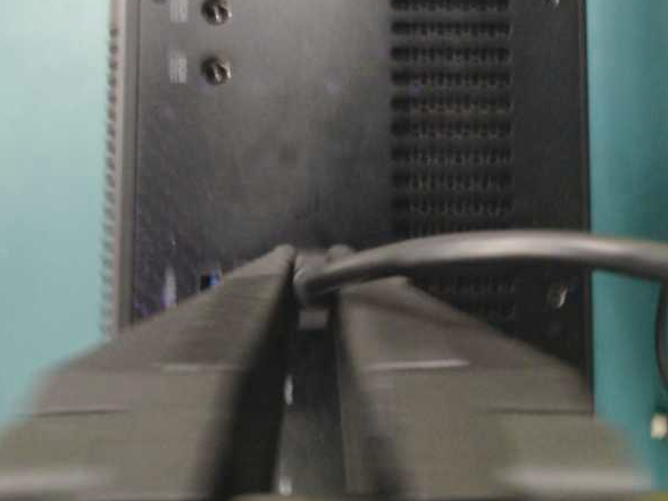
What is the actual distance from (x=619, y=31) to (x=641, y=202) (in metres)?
0.085

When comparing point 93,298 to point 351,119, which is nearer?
point 351,119

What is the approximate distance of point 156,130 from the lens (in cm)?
17.1

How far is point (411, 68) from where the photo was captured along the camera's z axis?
17.6cm

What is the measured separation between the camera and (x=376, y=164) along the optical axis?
0.174m

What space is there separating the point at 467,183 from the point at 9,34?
265 millimetres

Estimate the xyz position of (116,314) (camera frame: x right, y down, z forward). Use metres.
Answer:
(-0.051, 0.015, 0.171)

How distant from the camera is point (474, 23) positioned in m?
0.177

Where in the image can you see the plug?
(315, 285)

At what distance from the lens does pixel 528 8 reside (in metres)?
0.178

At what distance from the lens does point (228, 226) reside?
172 millimetres

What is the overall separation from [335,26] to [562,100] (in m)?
0.057

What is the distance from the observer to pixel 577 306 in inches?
6.91

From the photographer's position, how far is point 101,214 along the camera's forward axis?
1.137ft

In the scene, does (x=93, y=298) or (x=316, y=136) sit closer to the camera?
(x=316, y=136)

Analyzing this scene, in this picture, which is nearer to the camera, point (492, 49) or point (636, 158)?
point (492, 49)

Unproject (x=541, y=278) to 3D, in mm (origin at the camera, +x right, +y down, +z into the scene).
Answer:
(49, 7, 175)

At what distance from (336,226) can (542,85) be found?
6.0 cm
